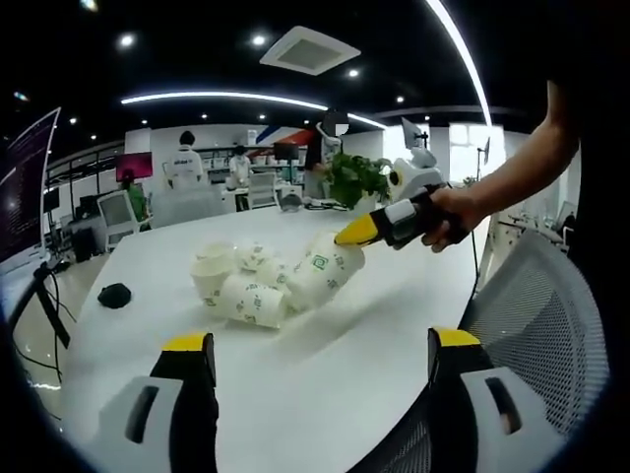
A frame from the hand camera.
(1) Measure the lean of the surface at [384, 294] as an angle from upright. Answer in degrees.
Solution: 90
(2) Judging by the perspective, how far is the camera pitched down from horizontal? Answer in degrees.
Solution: 18
